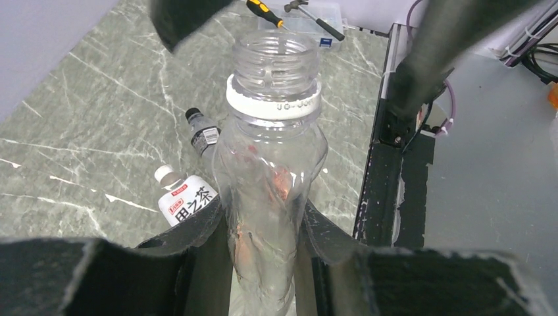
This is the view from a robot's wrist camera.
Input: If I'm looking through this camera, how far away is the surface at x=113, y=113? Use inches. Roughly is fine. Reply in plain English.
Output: The surface at x=113, y=113 lies at roughly 23 in from the camera.
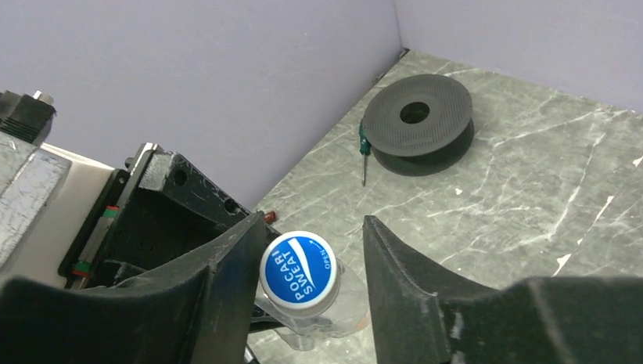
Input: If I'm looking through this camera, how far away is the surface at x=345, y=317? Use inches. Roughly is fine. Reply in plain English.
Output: The surface at x=345, y=317 lies at roughly 7 in from the camera.
